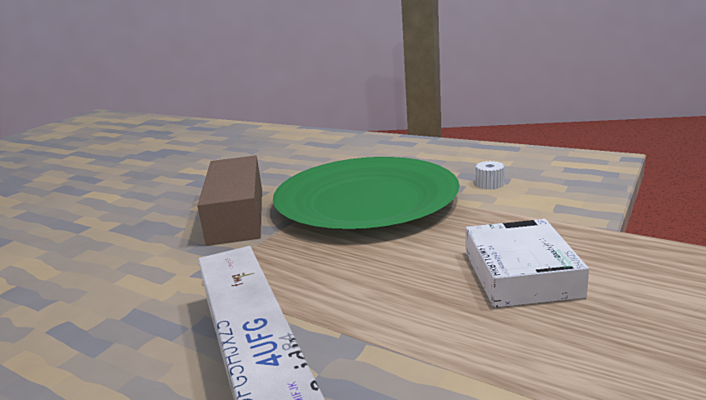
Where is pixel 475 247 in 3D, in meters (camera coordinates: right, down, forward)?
(0.099, 0.038, 0.457)

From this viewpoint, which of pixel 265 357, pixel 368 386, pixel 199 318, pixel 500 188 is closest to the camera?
pixel 265 357

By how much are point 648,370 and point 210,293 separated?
0.941 feet

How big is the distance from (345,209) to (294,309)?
0.583 ft

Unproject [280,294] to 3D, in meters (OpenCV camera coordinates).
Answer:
(-0.059, 0.077, 0.463)

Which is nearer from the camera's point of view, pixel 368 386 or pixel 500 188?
pixel 368 386

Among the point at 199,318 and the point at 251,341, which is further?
the point at 199,318

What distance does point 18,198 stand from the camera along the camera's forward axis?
2.391ft

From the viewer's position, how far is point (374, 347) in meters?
0.391

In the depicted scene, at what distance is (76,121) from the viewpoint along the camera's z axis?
110.9cm

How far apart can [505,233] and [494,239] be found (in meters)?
0.014

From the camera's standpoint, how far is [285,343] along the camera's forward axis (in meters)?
0.337

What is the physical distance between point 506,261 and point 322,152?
413 millimetres

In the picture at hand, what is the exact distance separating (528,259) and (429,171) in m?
0.241

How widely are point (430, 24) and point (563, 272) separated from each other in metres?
1.931

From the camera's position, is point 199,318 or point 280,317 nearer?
point 280,317

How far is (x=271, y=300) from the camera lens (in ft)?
1.252

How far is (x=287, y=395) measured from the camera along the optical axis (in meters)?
0.296

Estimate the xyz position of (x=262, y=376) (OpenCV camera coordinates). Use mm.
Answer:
(-49, 96, 312)

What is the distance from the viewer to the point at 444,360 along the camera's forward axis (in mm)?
372

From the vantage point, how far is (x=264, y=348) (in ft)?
1.096

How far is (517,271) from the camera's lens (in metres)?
0.415

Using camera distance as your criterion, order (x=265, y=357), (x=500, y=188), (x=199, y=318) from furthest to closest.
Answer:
(x=500, y=188) > (x=199, y=318) > (x=265, y=357)
